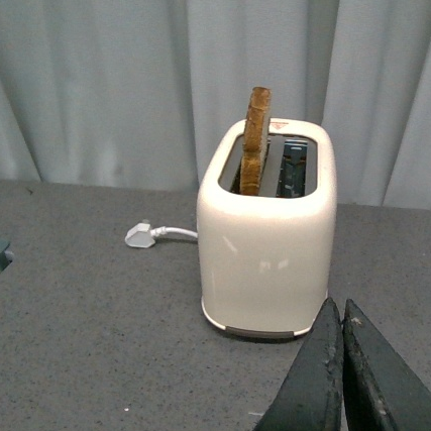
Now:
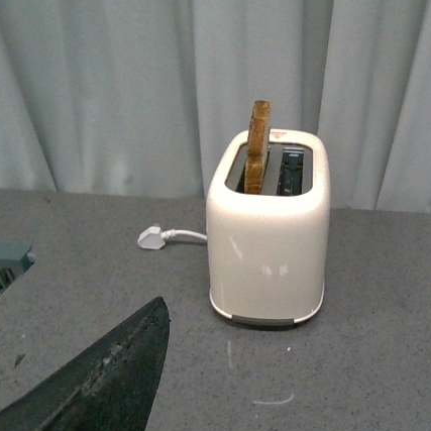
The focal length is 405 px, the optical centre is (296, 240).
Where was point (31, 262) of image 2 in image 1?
[9, 261]
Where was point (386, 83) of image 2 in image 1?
[398, 69]
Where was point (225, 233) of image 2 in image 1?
[218, 237]
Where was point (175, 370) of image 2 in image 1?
[161, 389]
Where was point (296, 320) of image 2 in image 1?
[296, 333]
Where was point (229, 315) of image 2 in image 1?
[222, 326]
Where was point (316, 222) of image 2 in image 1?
[320, 227]
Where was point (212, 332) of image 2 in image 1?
[204, 344]
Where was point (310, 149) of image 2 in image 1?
[314, 142]
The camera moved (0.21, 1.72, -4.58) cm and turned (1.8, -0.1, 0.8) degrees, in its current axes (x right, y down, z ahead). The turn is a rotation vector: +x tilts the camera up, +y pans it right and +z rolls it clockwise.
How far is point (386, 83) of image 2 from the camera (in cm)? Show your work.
Match in image 1: (398, 69)
Lens distortion: small
Corrected for the turn = (398, 69) rotated by (-1.8, 0.1, -0.8) degrees = (395, 82)
Disparity in x = 395 - 386 = 9 px, too small to triangulate
Depth ≈ 60.4 cm
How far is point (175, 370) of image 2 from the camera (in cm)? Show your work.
Match in image 1: (161, 389)
Lens distortion: small
Corrected for the turn = (161, 389) rotated by (-1.8, 0.1, -0.8) degrees = (162, 405)
Disparity in y = 405 - 370 = 35 px
Pixels from centre = 405 - 240 = 165 px
Depth = (focal length * move down - pixels from centre * move ahead) / disparity = (405 * 1.72 - 165 * (-4.58)) / 35 = (696.6 - (-755.7)) / 35 = 1452.3 / 35 = 41.5 cm
